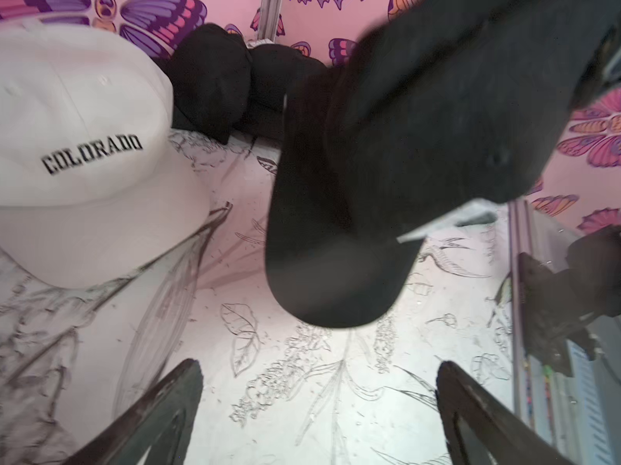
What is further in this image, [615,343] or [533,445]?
[615,343]

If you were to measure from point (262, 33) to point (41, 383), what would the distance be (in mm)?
765

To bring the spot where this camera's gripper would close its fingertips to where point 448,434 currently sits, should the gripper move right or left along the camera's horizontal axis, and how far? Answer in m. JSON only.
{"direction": "right", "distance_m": 0.045}

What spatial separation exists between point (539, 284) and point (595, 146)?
318 mm

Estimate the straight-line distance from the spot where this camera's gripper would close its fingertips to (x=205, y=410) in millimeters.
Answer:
183

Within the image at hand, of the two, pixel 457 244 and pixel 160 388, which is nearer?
pixel 160 388

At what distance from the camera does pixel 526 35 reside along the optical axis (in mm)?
74

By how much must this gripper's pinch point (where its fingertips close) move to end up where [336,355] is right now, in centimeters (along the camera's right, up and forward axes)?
(2.5, -7.5, 18.7)

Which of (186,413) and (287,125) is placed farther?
(287,125)

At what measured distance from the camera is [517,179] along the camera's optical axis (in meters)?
0.10

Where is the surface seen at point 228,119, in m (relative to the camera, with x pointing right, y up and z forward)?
(-0.119, 0.156, 0.385)

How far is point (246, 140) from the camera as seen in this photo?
427 millimetres

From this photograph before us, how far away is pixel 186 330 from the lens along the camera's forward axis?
25.4 cm

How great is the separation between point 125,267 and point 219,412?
0.15 meters

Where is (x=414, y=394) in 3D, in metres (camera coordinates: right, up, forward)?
(0.115, -0.167, 0.286)

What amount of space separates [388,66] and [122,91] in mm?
277

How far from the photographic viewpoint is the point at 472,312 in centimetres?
37.6

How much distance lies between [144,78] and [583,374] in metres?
0.67

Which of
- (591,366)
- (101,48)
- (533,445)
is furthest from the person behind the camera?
(591,366)

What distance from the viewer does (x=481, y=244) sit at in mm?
473

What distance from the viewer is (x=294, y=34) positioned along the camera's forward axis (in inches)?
26.48

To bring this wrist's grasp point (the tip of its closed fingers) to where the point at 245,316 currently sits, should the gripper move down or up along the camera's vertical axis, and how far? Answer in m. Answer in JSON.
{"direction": "down", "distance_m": 0.033}

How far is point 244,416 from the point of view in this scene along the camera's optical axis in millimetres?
231

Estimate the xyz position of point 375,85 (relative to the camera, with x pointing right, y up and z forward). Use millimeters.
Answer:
(20, 43, 80)

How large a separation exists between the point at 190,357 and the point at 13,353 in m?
0.12

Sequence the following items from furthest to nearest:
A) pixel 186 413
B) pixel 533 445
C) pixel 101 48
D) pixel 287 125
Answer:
1. pixel 101 48
2. pixel 287 125
3. pixel 186 413
4. pixel 533 445

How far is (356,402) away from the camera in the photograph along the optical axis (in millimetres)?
264
